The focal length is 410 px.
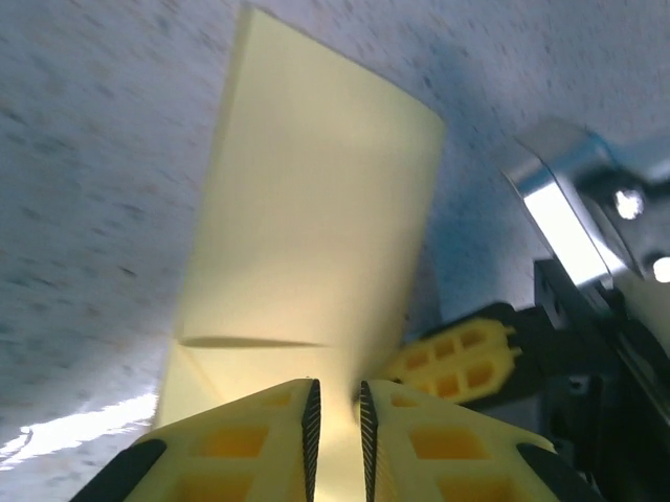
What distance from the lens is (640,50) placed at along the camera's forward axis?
296 mm

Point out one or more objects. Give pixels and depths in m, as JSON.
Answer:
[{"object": "paper", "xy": [314, 230], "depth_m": 0.138}]

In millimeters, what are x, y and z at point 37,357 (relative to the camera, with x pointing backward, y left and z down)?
(-94, 69, 25)

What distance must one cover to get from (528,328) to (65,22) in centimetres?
15.8

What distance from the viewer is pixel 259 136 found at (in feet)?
0.395

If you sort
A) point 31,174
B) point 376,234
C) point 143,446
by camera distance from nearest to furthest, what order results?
point 143,446 < point 31,174 < point 376,234

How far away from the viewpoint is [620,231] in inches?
3.86

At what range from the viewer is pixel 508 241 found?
21.7cm

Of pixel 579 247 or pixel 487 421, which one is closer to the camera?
pixel 487 421

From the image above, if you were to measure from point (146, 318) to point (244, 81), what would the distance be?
71 millimetres

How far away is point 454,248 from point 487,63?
0.086 meters

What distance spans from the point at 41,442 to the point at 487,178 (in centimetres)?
19.3

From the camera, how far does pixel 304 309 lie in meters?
0.139

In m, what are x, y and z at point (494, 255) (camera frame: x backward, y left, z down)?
(-0.210, -0.083, 0.003)

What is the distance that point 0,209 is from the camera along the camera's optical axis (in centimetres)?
8.6

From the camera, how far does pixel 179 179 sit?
108mm

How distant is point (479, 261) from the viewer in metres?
0.203
